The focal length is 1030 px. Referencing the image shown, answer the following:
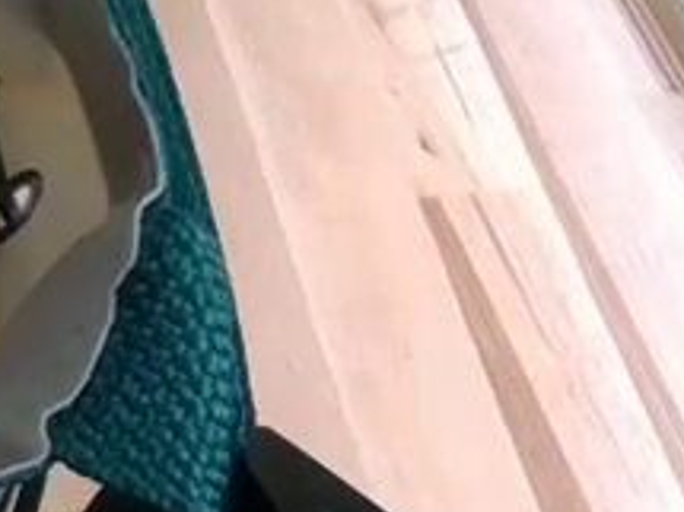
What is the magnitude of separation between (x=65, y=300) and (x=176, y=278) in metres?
0.011

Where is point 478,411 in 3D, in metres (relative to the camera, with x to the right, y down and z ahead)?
(0.033, 0.040, 0.273)

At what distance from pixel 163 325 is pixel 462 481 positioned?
0.181 m

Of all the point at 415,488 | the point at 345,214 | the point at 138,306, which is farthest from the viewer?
the point at 345,214

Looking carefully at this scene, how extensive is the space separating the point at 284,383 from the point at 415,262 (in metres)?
0.055

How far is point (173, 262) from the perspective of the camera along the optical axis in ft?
0.318

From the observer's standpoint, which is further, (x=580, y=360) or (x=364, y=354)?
(x=580, y=360)

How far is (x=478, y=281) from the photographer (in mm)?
293

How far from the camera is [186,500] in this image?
84 millimetres

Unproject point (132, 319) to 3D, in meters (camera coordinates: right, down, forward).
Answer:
(-0.019, 0.006, 0.092)

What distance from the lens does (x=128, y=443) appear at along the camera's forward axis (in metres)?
0.086

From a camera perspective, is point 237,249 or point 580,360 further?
point 580,360

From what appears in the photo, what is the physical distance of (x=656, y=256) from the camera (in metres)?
0.326

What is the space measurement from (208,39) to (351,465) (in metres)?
0.125

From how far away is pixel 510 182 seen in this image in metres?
0.315

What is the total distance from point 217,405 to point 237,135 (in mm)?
194

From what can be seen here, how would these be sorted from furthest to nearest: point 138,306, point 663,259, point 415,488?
point 663,259 > point 415,488 > point 138,306

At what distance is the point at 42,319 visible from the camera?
96 millimetres

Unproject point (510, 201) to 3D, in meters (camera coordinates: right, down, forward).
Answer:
(0.046, -0.015, 0.312)

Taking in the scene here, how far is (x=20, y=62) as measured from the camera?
0.379 feet

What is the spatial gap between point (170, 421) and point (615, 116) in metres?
0.282

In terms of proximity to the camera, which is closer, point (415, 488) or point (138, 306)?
point (138, 306)

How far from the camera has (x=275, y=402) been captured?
0.816ft
